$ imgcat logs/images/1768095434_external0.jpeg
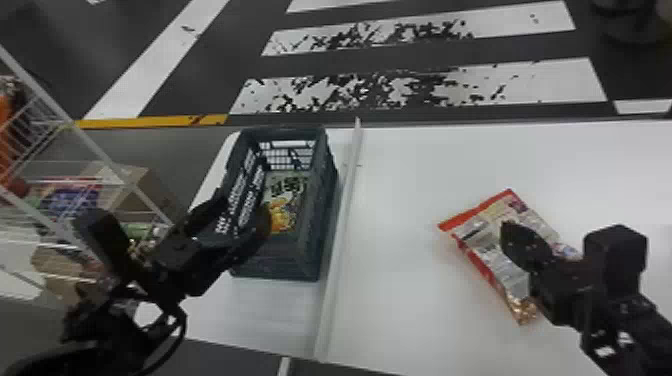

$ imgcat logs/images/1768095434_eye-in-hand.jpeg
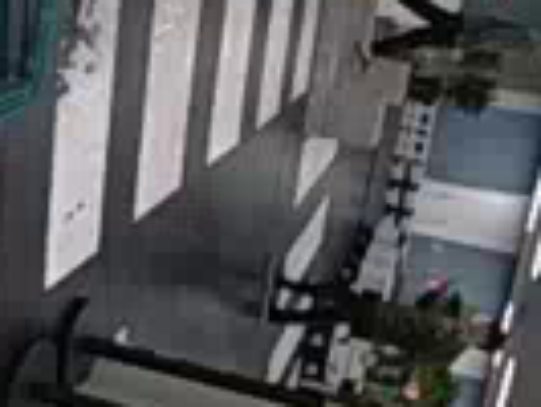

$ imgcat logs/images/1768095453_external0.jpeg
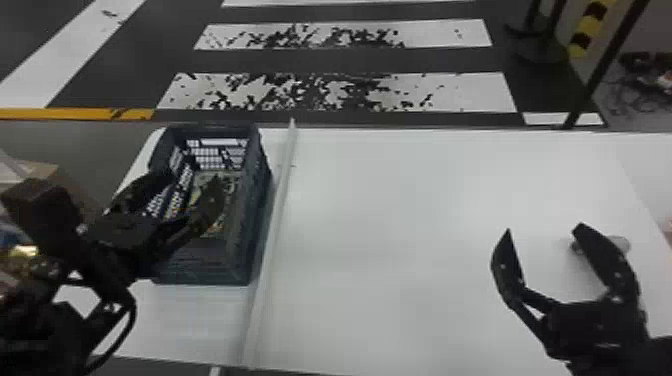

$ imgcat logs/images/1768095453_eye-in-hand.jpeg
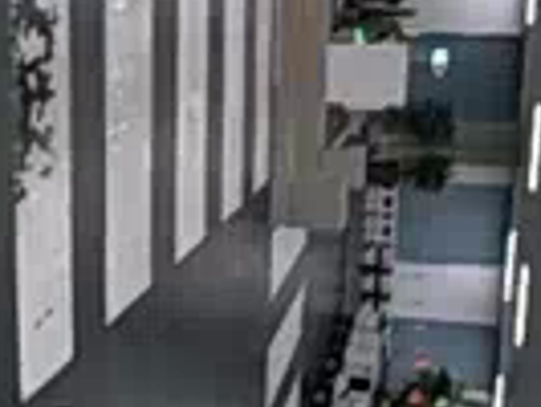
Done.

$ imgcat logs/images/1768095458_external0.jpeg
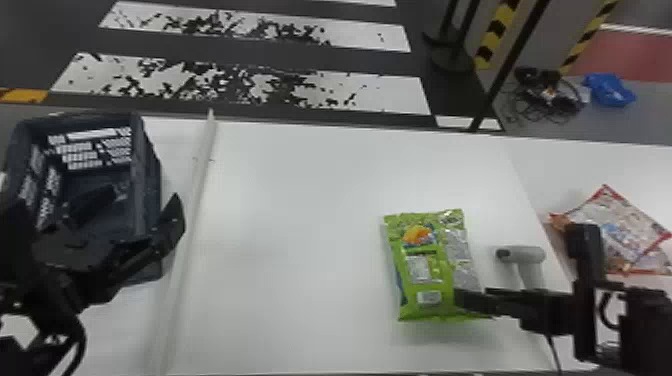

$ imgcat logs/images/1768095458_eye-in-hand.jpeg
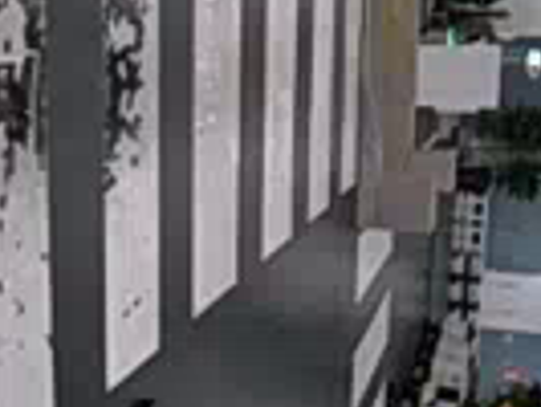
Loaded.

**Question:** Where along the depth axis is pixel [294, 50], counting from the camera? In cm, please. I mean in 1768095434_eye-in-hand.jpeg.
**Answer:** 577

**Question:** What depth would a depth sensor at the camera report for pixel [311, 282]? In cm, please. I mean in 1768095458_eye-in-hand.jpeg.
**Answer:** 537

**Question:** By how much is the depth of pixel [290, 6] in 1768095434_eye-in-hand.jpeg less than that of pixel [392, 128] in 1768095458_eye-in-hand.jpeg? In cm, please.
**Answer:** 180

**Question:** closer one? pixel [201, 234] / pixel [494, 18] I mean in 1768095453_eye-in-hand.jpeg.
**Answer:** pixel [201, 234]

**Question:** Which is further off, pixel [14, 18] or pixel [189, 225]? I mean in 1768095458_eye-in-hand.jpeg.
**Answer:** pixel [189, 225]

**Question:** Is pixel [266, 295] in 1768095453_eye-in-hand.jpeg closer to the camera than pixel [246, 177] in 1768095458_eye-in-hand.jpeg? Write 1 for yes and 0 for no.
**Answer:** 0

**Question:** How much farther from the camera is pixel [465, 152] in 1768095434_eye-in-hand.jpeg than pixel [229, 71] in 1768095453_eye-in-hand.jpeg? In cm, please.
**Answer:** 1078

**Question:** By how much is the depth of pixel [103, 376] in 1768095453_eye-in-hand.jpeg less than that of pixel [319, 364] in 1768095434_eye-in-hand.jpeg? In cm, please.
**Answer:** 653

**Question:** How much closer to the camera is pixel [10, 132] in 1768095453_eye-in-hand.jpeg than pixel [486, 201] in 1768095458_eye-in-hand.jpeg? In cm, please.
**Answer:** 1274

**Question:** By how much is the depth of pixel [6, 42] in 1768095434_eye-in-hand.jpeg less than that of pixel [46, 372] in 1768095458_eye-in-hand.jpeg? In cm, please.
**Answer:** 183

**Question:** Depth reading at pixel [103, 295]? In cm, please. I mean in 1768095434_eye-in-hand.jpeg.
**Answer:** 325

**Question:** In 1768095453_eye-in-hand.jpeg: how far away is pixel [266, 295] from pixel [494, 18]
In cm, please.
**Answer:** 951

